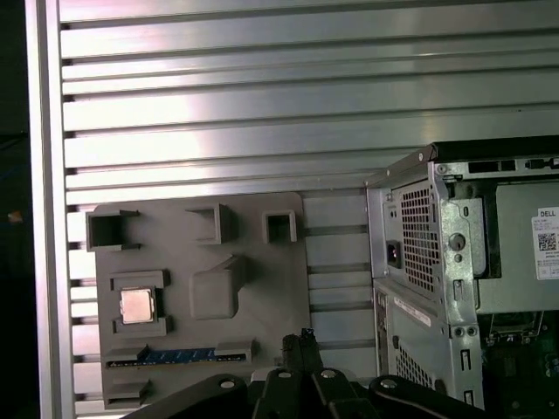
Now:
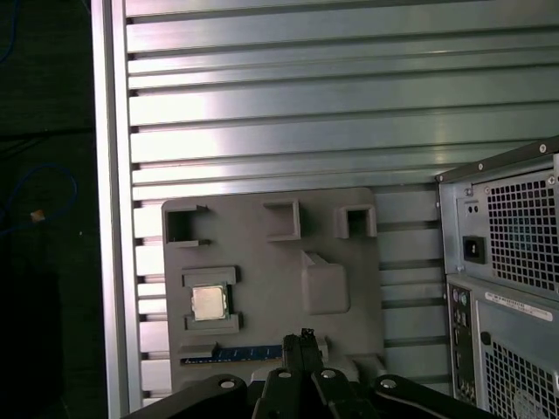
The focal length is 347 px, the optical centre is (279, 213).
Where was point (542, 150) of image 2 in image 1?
[420, 158]
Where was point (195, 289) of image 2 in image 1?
[123, 292]
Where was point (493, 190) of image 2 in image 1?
[404, 196]
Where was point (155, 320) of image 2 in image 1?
[88, 323]
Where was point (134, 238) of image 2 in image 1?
[68, 242]
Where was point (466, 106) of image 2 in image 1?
[396, 111]
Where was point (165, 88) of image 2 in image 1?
[99, 94]
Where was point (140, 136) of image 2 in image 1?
[74, 141]
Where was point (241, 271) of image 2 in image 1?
[170, 275]
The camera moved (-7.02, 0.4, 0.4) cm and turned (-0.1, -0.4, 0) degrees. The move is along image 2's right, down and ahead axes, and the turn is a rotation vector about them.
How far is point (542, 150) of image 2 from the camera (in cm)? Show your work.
In image 1: (420, 158)
Lens distortion: small
Without the rotation = (420, 158) rotated by (0.1, 0.4, 0) degrees = (423, 157)
Disparity in x = 423 − 542 = -119 px
Pixels from centre = 423 − 279 = 144 px
Depth = (focal length × move right − pixels from centre × move ahead) ÷ disparity = (347 × (-7.02) − 144 × 0.4) ÷ (-119) = (-2435.94 − 57.6) ÷ (-119) = -2493.54 ÷ (-119) = 21.0 cm
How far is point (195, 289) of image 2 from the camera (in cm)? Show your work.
In image 1: (123, 292)
Lens distortion: small
Without the rotation = (123, 292) rotated by (0.1, 0.4, 0) degrees = (126, 291)
Disparity in x = 126 − 195 = -69 px
Pixels from centre = 126 − 279 = -153 px
Depth = (focal length × move right − pixels from centre × move ahead) ÷ disparity = (347 × (-7.02) − (-153) × 0.4) ÷ (-69) = (-2435.94 − (-61.2)) ÷ (-69) = -2374.74 ÷ (-69) = 34.4 cm
